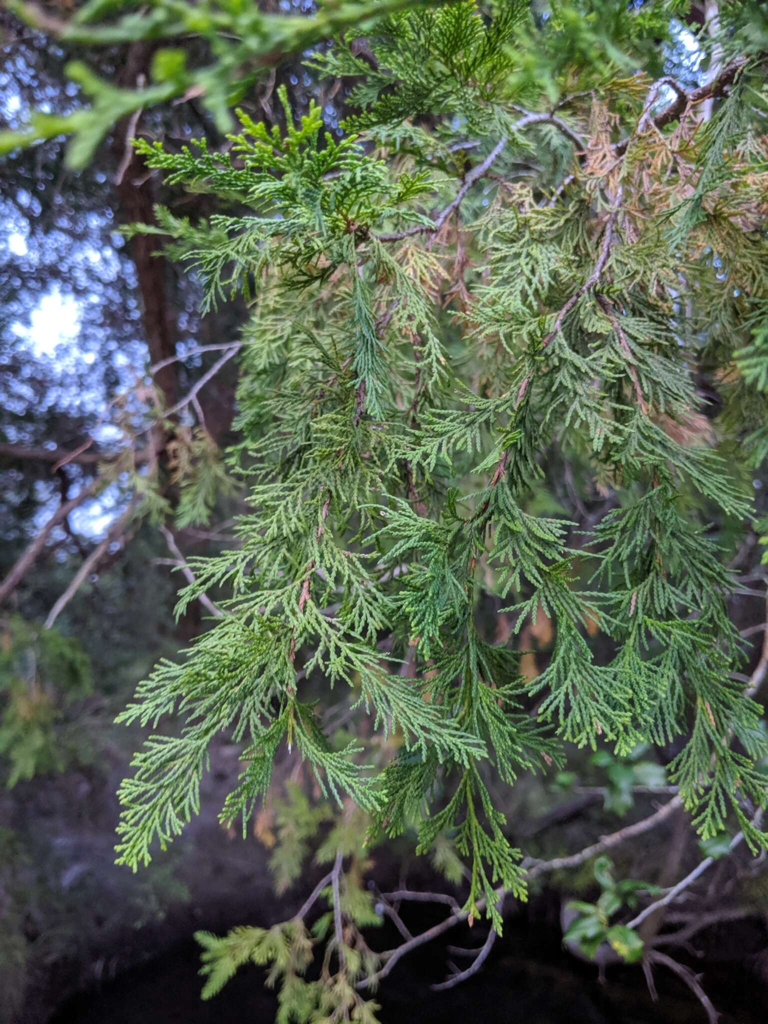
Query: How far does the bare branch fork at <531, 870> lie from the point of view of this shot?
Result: 57.9 cm.
